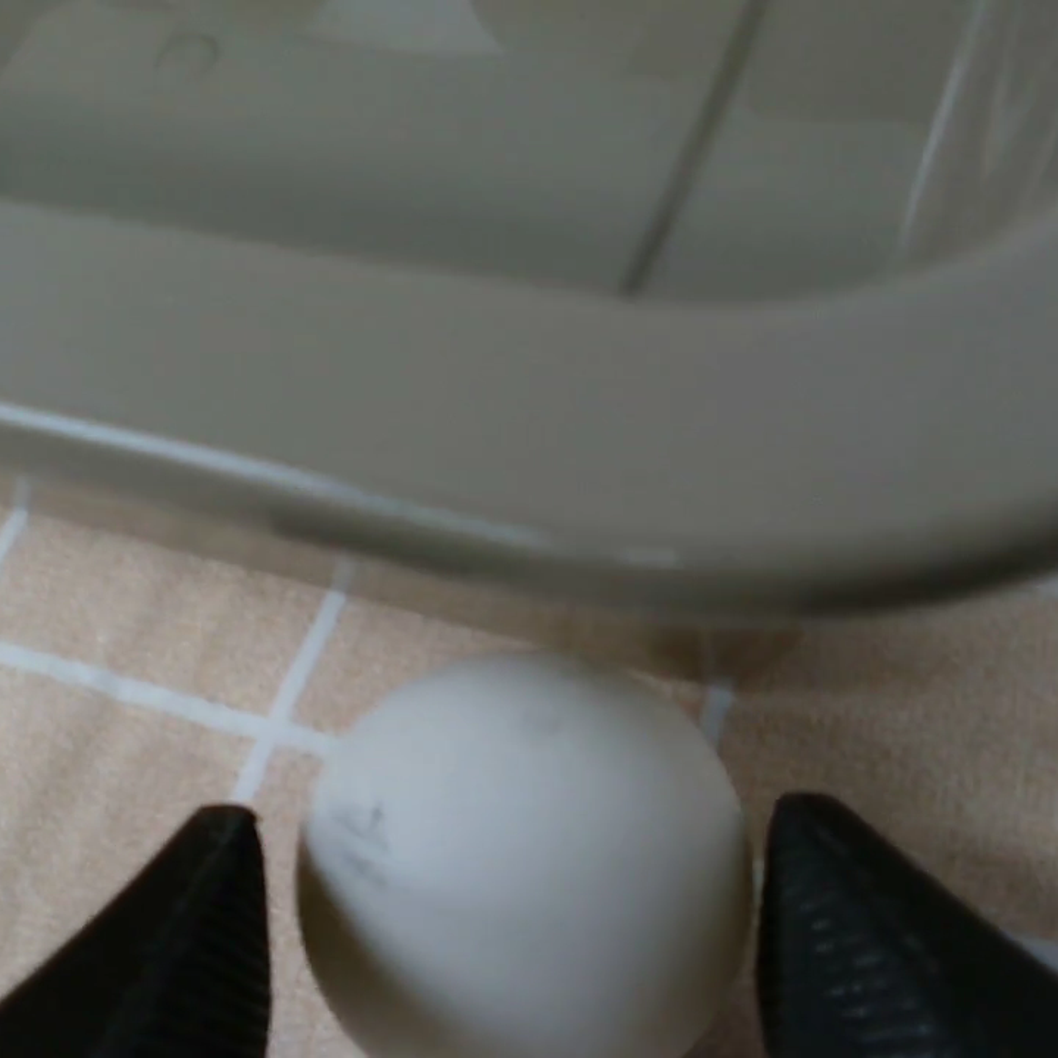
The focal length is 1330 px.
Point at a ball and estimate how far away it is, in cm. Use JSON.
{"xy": [529, 883], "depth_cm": 9.7}
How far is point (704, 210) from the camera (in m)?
0.172
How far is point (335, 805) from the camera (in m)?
0.106
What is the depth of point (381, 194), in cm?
18.6
